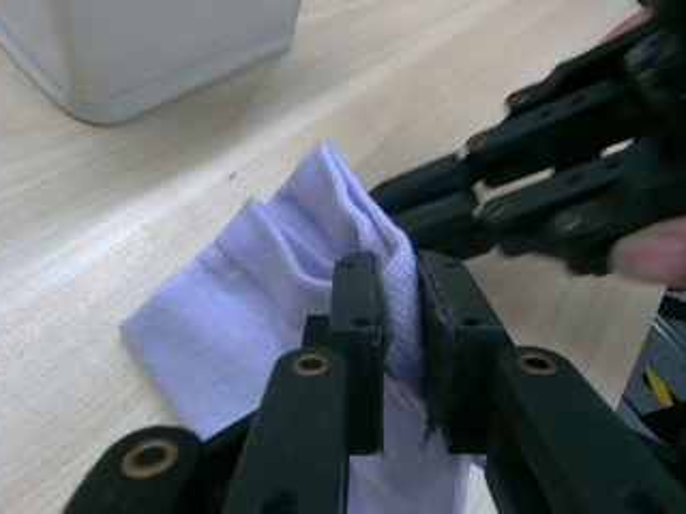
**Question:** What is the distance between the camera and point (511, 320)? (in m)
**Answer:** About 0.206 metres.

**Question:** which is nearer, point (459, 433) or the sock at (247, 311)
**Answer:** Point (459, 433).

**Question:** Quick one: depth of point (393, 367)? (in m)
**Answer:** About 0.088 metres.

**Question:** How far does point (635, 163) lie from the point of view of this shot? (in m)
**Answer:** About 0.124 metres.

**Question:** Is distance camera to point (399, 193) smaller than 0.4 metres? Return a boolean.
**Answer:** True

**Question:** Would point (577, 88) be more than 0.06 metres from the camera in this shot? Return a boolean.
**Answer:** True

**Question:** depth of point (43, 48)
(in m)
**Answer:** About 0.145 metres.

